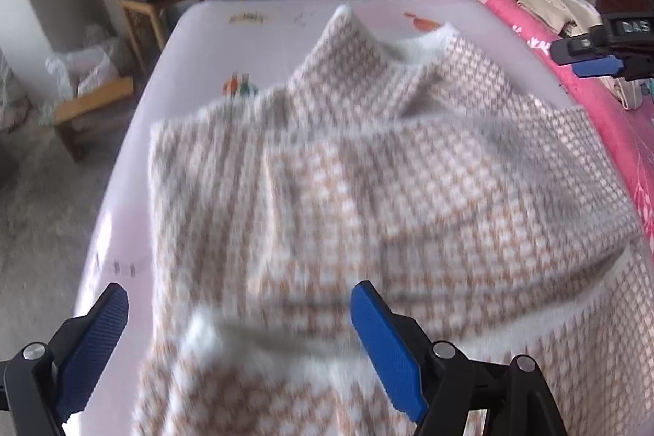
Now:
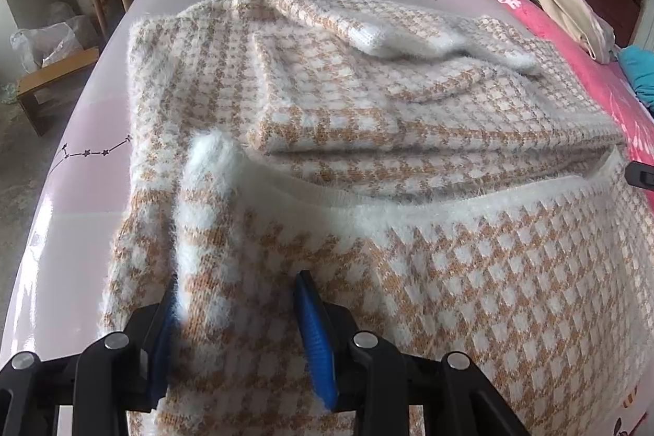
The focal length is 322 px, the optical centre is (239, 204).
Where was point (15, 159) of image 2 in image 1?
[52, 185]
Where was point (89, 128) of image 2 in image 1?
[118, 238]
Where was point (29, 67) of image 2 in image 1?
[65, 90]
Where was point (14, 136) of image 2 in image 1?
[52, 161]
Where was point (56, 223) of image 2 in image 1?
hidden
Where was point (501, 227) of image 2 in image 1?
hidden
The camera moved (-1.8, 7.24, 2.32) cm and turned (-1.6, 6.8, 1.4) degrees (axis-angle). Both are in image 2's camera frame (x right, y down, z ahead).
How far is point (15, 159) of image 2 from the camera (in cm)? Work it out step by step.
Match in image 1: (52, 185)
Lens distortion: too large to triangulate
Depth: about 87.0 cm
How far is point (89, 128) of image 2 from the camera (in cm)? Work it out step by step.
Match in image 1: (118, 238)
Lens distortion: too large to triangulate
Depth: about 20.0 cm
